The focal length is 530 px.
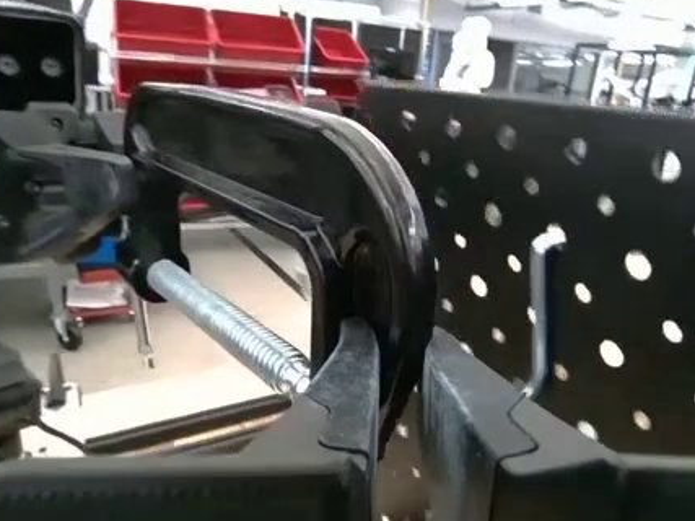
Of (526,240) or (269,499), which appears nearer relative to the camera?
(269,499)

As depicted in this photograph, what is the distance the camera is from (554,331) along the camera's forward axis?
0.17 meters

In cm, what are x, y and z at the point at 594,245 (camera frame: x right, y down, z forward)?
(7.5, -0.5, 15.9)

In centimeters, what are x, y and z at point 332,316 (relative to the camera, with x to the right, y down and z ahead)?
(-0.3, 1.3, 12.4)

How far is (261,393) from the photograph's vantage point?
69.2cm

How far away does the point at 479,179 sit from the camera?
19.6 centimetres

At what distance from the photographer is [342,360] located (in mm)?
87

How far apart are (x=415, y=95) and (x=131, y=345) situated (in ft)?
7.34

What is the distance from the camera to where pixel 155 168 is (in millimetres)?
198

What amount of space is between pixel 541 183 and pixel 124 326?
2472 mm

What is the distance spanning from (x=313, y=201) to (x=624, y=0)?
14.516 feet

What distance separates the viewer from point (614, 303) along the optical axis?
0.15m

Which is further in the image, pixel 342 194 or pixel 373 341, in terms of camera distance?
pixel 342 194

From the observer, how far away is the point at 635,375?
14.6 cm

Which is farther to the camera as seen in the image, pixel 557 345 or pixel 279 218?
pixel 557 345

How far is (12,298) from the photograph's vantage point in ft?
8.07

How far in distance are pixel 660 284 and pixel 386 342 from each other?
0.287ft
